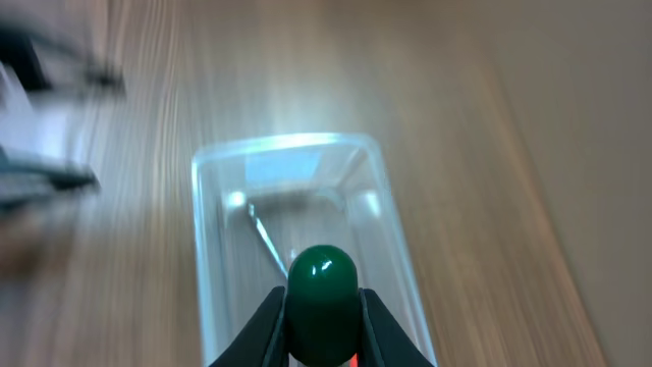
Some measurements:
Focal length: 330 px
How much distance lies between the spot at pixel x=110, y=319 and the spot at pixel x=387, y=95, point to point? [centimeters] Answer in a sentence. The 3D distance between the spot at pixel x=110, y=319 and the spot at pixel x=387, y=95 comes to 43.5 cm.
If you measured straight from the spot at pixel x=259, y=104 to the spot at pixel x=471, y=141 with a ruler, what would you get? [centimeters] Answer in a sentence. Measured in 3D, the distance from the spot at pixel x=259, y=104 to the spot at pixel x=471, y=141 is 31.2 cm.
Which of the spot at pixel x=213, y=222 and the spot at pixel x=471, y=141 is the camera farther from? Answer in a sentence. Checking the spot at pixel x=213, y=222 against the spot at pixel x=471, y=141, the farther from the camera turns out to be the spot at pixel x=471, y=141.
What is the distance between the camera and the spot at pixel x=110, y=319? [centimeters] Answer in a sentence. The spot at pixel x=110, y=319 appears at a camera distance of 32.0 cm.
